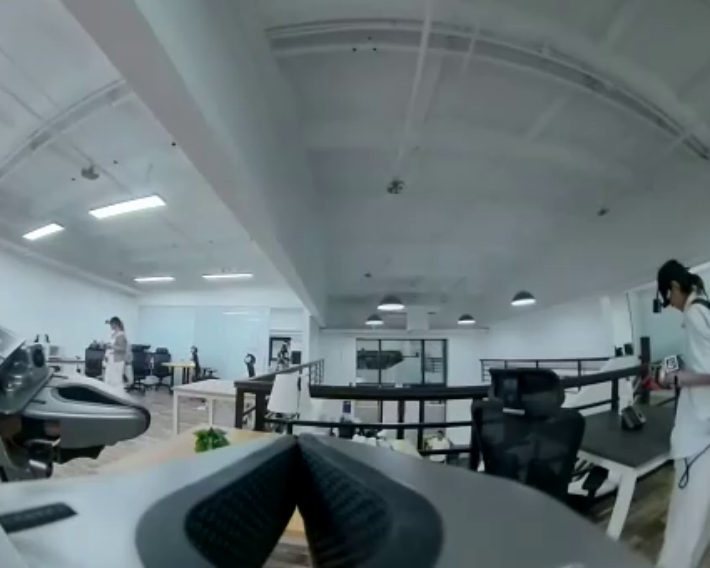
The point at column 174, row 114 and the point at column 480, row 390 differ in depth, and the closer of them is the point at column 174, row 114.
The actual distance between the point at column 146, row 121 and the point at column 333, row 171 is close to 227 centimetres.
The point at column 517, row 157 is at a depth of 288 centimetres.
